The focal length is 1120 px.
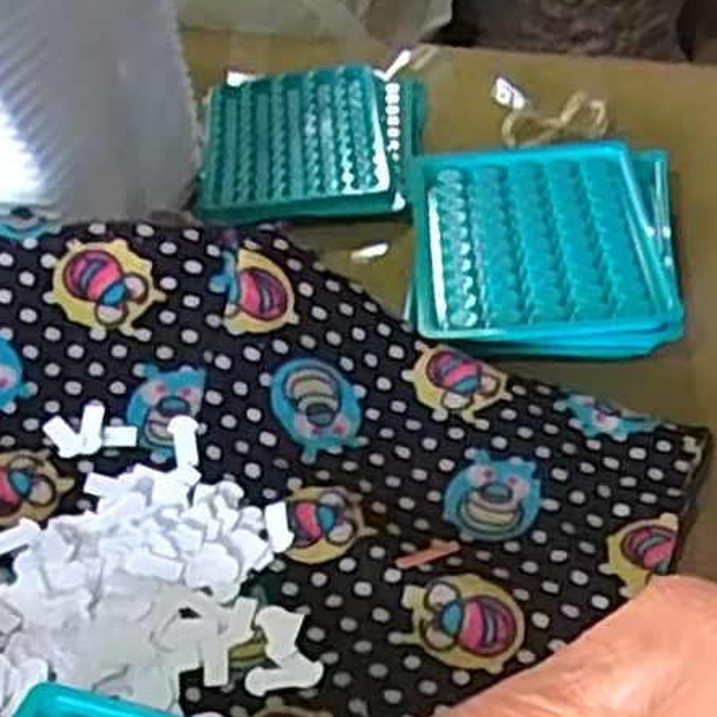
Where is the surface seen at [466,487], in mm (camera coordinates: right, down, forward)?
(36, 42, 366)

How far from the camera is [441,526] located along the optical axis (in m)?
0.357

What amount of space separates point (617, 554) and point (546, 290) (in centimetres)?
12.3

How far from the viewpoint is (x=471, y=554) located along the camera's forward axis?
34.7 cm

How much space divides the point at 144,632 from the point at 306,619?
48 mm

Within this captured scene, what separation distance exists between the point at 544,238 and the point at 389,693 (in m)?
0.215

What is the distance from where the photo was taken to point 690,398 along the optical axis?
402 mm

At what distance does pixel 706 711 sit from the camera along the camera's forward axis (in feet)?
0.492

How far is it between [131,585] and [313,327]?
4.25 inches

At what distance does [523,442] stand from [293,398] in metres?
0.079

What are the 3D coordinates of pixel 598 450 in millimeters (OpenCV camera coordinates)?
(81, 31, 374)

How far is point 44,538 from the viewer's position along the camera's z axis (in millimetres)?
367

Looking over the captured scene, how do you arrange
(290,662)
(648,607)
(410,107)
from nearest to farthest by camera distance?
(648,607)
(290,662)
(410,107)

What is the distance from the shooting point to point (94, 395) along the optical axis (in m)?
0.385

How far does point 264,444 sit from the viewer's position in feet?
1.241

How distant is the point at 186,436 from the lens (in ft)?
1.244

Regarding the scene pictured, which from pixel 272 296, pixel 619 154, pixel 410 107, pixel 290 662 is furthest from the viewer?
pixel 410 107

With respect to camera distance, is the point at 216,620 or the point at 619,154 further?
the point at 619,154

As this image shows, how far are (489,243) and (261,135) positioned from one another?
150 mm

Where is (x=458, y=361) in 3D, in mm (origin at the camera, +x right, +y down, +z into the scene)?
(36, 1, 401)

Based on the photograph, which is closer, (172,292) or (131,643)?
(131,643)

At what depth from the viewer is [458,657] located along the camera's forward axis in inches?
12.59
